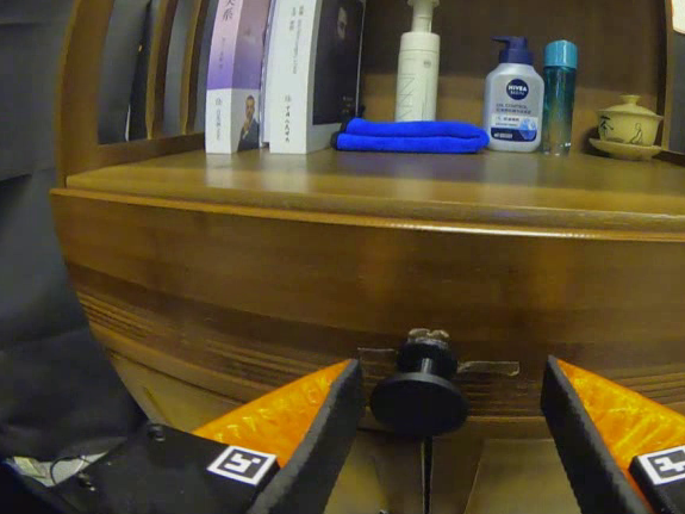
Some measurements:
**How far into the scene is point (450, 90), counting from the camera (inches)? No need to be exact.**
Roughly 17 inches from the viewpoint.

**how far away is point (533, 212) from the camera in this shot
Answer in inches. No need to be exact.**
Roughly 6 inches.

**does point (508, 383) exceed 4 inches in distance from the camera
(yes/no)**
Yes

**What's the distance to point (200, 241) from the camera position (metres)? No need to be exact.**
I'd estimate 0.20 metres.

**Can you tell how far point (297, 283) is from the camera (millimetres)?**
Close to 185 millimetres.

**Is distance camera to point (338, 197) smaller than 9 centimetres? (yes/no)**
No

